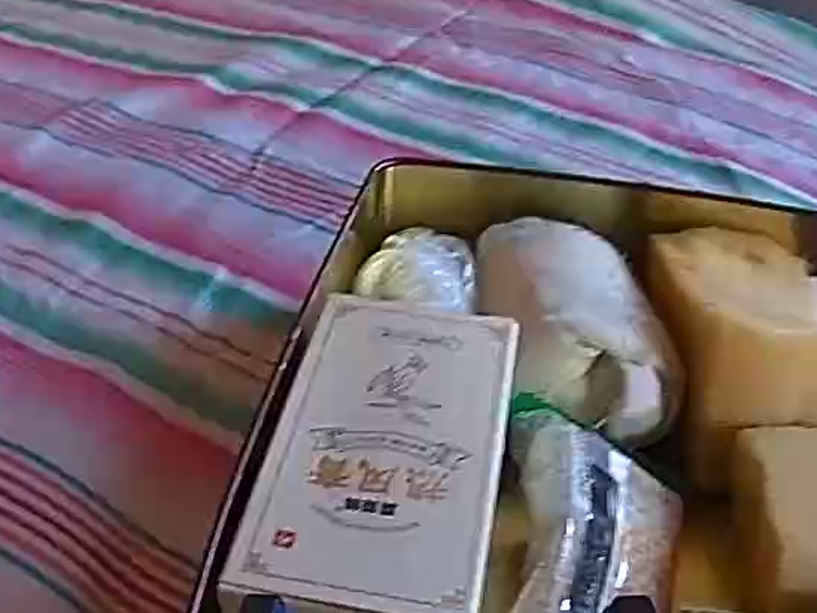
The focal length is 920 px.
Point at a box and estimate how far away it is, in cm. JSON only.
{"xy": [377, 481], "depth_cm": 19.4}
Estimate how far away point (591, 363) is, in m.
0.244
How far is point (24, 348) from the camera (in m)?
0.289
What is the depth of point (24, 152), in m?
0.377
